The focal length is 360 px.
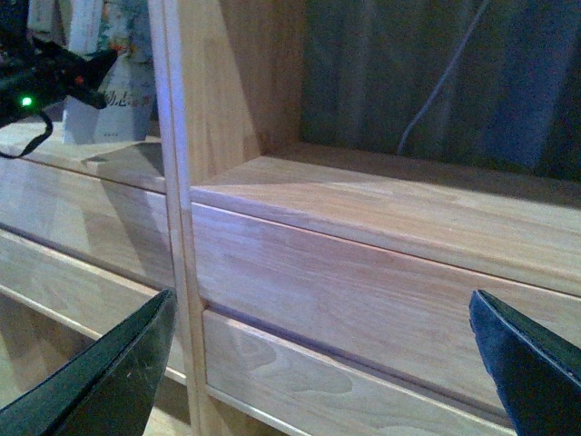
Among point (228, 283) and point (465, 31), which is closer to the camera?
point (228, 283)

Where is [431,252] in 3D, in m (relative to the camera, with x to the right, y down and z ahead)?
(0.120, 0.025, 0.305)

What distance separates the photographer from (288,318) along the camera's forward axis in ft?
1.332

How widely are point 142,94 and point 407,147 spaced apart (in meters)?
0.453

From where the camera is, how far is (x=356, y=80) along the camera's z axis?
661 millimetres

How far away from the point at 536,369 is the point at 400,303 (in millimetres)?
266

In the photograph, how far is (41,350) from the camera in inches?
35.68

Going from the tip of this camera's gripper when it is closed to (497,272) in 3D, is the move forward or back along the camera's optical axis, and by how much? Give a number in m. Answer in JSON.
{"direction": "forward", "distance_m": 0.186}

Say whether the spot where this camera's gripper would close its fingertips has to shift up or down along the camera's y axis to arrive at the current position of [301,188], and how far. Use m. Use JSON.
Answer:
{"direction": "up", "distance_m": 0.061}

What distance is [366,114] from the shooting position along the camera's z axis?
67.5 centimetres

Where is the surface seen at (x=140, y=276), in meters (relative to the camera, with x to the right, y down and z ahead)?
(-0.214, 0.078, 0.514)

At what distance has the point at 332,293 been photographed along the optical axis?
36.5 cm

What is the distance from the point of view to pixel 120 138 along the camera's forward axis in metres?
0.542

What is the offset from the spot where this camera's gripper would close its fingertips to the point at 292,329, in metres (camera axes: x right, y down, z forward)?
(-0.005, 0.099, 0.309)

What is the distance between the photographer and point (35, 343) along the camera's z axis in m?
0.889

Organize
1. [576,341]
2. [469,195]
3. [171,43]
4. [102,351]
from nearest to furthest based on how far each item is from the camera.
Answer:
[102,351] → [576,341] → [171,43] → [469,195]

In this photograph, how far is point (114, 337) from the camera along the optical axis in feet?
0.254

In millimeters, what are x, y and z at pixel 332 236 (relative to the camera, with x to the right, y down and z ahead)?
(40, 14, 344)

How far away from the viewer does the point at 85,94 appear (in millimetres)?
384

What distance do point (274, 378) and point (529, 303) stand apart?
0.304 m

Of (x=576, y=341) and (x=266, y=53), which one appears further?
(x=266, y=53)

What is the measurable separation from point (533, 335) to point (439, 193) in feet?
1.195

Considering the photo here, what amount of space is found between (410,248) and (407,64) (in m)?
0.430

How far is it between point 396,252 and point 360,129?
0.424 m

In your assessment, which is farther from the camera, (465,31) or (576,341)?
(465,31)

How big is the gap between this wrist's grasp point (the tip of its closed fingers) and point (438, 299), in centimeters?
25.1

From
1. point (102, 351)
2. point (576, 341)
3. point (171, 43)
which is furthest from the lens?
point (171, 43)
